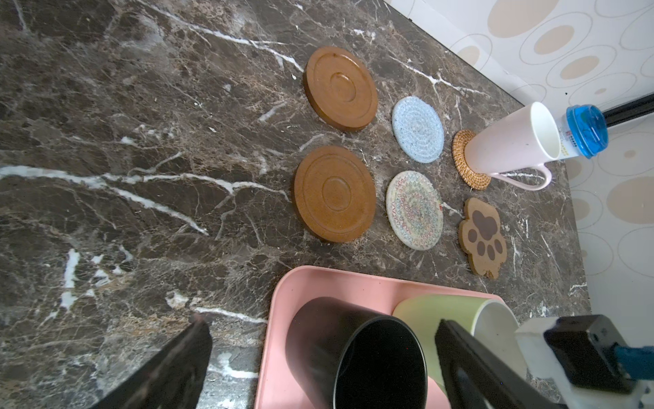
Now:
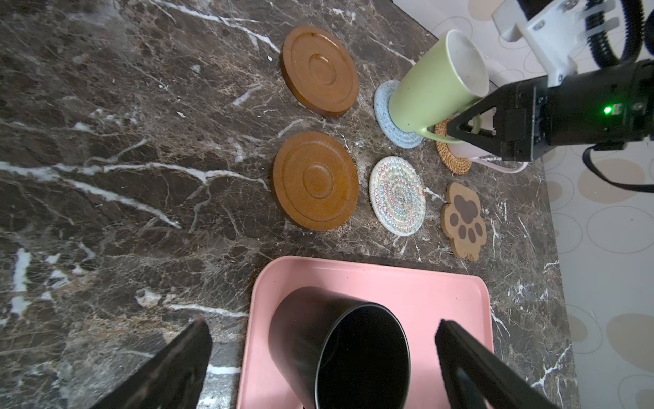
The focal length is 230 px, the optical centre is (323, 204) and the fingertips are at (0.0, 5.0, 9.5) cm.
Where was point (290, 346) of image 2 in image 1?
[307, 354]
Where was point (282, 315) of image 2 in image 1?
[299, 323]
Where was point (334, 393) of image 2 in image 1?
[350, 403]
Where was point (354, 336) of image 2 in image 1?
[371, 347]
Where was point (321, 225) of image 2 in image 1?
[338, 236]
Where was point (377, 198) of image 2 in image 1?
[394, 211]
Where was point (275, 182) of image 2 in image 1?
[295, 194]
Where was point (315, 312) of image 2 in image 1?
[332, 322]
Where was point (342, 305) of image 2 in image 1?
[358, 316]
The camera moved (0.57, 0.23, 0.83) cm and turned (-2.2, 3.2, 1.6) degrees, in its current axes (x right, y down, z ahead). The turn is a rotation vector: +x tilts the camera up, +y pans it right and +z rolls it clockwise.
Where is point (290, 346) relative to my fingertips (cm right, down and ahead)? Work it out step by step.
Match in image 1: (307, 354)
Lens distortion: small, but non-square pixels can throw off triangulation
Estimated depth ≈ 17.0 cm
Right of the camera ≈ -2.4 cm
Down from the camera ≈ 9.8 cm
From the fingertips = (right, down, depth) - fingertips = (-2.4, 9.8, 17.0) - (0.0, 5.0, 9.5) = (-2.4, 4.8, 7.5) cm
Between the fingers? no
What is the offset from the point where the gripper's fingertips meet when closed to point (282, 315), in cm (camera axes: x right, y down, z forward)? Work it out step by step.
Match in image 1: (299, 323)
Lens distortion: small
With the camera's turn undone = (299, 323) rotated by (2.2, -3.2, -1.6) degrees = (290, 314)
Disparity in x = 290 - 282 = 8 px, too small to triangulate
Estimated depth ≈ 20.2 cm
Right of the camera ≈ -3.6 cm
Down from the camera ≈ 9.1 cm
From the fingertips = (right, down, depth) - fingertips = (-3.6, 9.1, 20.2) - (0.0, 5.0, 9.5) = (-3.6, 4.1, 10.7) cm
Between the fingers? no
